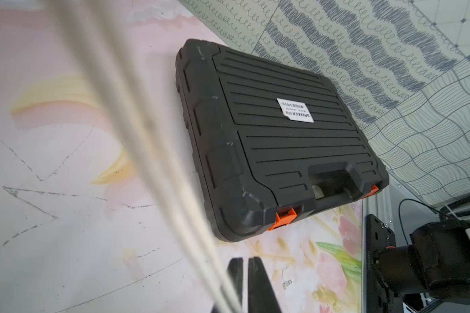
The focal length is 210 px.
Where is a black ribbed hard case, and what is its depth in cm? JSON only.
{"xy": [262, 156], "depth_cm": 25.7}
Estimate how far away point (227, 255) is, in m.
0.255
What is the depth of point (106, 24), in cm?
33.9
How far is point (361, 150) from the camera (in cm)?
39.8
